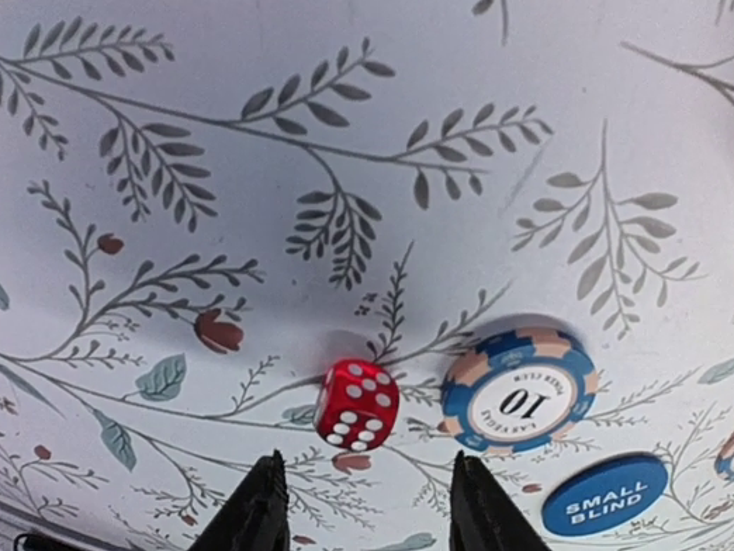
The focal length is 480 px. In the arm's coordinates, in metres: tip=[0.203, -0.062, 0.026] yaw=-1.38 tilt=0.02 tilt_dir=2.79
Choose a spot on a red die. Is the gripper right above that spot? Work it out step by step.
Red die: pixel (356, 404)
Going straight down, the gripper lands at: (370, 434)
Error right in the picture ≈ -0.002 m
Error up in the picture ≈ 0.009 m
Picture right, in the arm's axes = (cos(yaw), sin(yaw)) = (cos(-1.38), sin(-1.38)) = (0.190, -0.982)
Picture up, in the arm's axes = (-sin(yaw), cos(yaw)) = (0.982, 0.190)
Move = error right × picture right + error up × picture up = -0.002 × (0.190, -0.982) + 0.009 × (0.982, 0.190) = (0.008, 0.004) m
New position = tip + move = (0.203, -0.062) + (0.008, 0.004) = (0.211, -0.058) m
Distance to move = √(0.008² + 0.004²) = 0.009 m
Lined up (within 0.02 m)? 0.009 < 0.02, so yes
